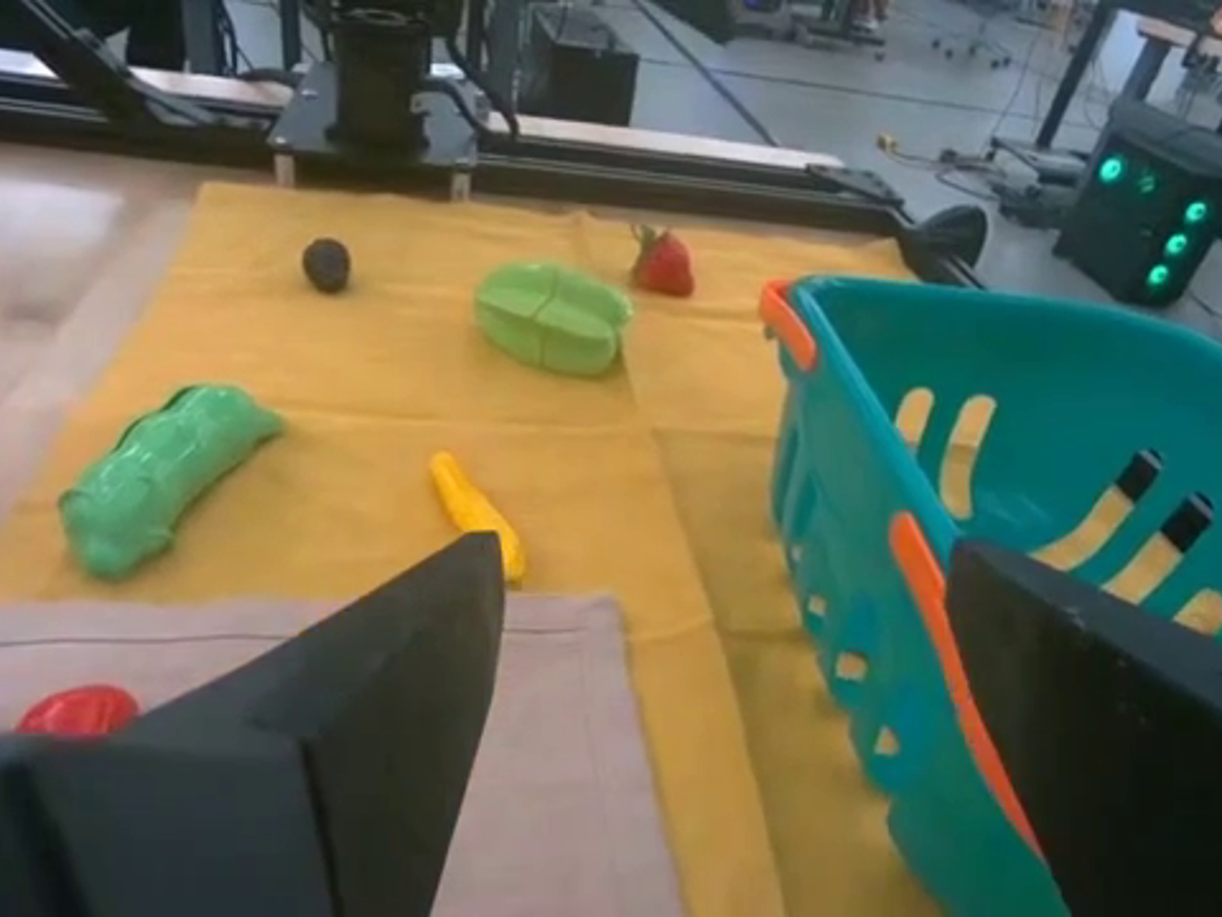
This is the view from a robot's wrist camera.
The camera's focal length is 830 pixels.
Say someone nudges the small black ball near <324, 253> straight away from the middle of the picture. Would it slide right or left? Left.
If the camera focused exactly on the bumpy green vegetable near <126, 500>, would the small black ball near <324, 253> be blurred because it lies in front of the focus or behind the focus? Behind the focus.
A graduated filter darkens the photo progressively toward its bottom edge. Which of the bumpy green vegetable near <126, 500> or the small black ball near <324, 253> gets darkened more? The bumpy green vegetable.
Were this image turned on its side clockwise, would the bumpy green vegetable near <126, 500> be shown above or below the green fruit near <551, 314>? Above.
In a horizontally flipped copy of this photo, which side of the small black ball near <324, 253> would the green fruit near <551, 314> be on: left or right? Left.
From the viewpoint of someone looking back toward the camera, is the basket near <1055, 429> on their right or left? Left.
